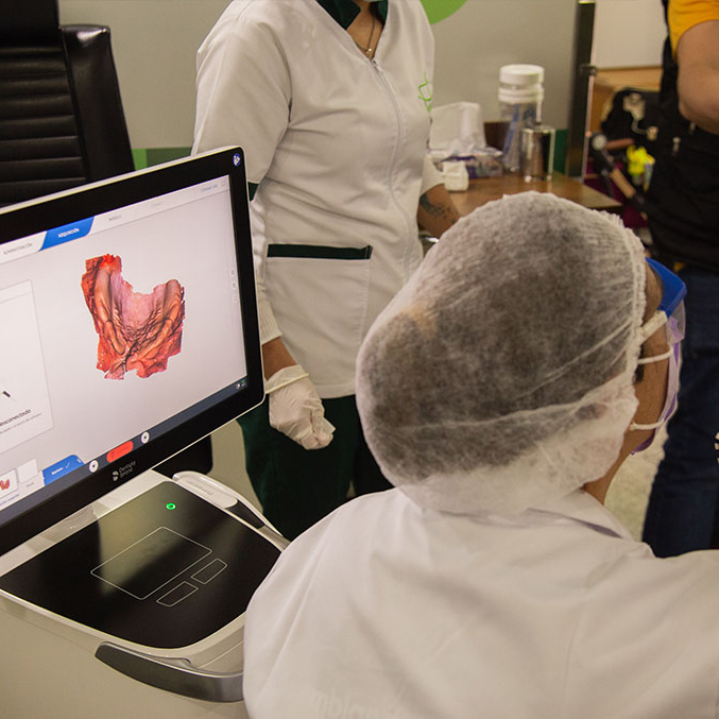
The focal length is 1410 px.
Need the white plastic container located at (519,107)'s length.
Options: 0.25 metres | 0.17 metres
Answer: 0.17 metres
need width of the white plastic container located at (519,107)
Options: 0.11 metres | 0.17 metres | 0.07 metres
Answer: 0.07 metres
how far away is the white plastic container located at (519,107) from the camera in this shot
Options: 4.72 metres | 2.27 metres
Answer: 2.27 metres
